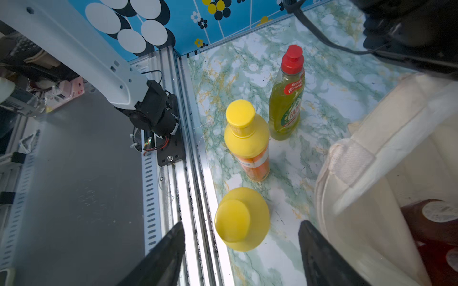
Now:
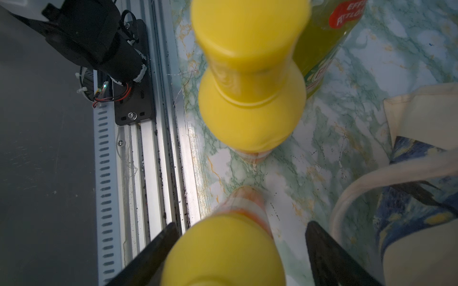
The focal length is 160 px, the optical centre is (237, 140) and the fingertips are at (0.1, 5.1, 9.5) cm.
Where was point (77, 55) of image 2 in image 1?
[144, 124]
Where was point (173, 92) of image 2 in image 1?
[196, 138]
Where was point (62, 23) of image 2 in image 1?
[142, 109]
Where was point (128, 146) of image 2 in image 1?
[167, 181]
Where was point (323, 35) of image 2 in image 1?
[283, 97]
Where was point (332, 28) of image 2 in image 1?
[287, 94]
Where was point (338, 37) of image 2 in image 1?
[293, 97]
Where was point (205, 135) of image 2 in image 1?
[221, 166]
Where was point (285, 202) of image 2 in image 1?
[287, 209]
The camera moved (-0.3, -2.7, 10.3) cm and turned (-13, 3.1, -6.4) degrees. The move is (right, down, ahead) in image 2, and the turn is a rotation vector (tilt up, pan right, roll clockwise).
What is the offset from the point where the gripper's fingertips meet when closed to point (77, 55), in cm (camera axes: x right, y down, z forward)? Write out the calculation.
In image 1: (144, 124)
Lens distortion: small
Without the rotation = (144, 124) rotated by (13, -3.1, 6.4) degrees = (131, 73)
Shift in x = 131 - 77 = 54 px
Pixels from centre = 131 - 237 = -106 px
Depth = (focal length * move right - pixels from centre * move ahead) / shift = (160 * (-0.3) - (-106) * 10.3) / 54 = (-48 - (-1091.8)) / 54 = 1043.8 / 54 = 19.3 cm
Right of the camera ~ -19.4 cm
Down from the camera ~ -9.5 cm
Offset = (right, down, depth) - fingertips = (-19.4, -9.5, 19.3) - (0.1, 5.1, 9.5) = (-19.5, -14.6, 9.8) cm
Between the fingers? no
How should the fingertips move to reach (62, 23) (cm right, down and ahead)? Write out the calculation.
In image 1: (142, 109)
Lens distortion: small
Without the rotation = (142, 109) rotated by (13, -3.1, 6.4) degrees = (128, 54)
Shift in x = 128 - 62 = 66 px
Pixels from centre = 128 - 237 = -109 px
Depth = (focal length * move right - pixels from centre * move ahead) / shift = (160 * (-0.3) - (-109) * 10.3) / 66 = (-48 - (-1122.7)) / 66 = 1074.7 / 66 = 16.3 cm
Right of the camera ~ -18.0 cm
Down from the camera ~ -11.1 cm
Offset = (right, down, depth) - fingertips = (-18.0, -11.1, 16.3) - (0.1, 5.1, 9.5) = (-18.1, -16.2, 6.8) cm
Between the fingers? no
